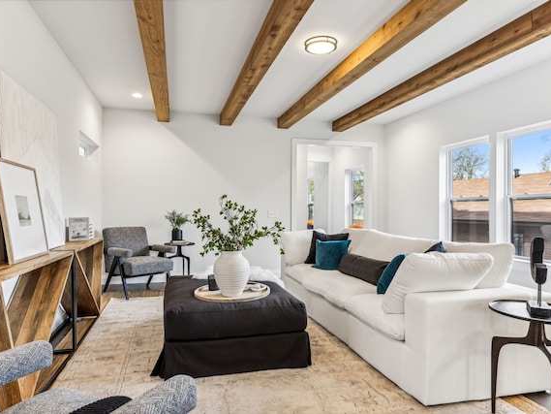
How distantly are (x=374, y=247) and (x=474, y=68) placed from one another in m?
1.94

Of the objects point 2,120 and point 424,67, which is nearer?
point 2,120

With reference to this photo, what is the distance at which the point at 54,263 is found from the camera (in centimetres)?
268

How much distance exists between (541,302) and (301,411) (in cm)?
148

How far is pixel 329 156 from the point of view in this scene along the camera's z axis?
8.65 meters

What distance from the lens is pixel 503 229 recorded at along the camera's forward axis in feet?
14.6

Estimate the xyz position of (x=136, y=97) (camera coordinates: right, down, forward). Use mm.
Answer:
(-1863, -1461, 4952)

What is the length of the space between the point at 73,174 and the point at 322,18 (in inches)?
116

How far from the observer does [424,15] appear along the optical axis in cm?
254

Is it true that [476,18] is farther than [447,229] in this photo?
No

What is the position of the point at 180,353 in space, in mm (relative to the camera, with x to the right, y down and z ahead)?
(-603, 928, 2360)

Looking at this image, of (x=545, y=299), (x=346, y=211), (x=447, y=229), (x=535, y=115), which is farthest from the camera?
(x=346, y=211)

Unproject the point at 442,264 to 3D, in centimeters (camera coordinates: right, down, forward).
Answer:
(99, 34, 224)

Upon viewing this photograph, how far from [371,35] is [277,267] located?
387 cm

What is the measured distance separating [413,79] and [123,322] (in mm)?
4000

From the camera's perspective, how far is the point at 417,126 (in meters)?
5.76

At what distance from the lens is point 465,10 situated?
111 inches

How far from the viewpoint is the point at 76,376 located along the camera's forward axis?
7.92ft

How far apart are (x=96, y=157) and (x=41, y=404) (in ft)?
14.6

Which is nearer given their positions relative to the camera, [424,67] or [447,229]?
[424,67]

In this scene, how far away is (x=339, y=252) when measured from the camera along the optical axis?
3987 mm

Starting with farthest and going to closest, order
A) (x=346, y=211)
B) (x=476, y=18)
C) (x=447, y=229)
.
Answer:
1. (x=346, y=211)
2. (x=447, y=229)
3. (x=476, y=18)

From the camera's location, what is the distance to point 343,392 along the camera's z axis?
7.37ft
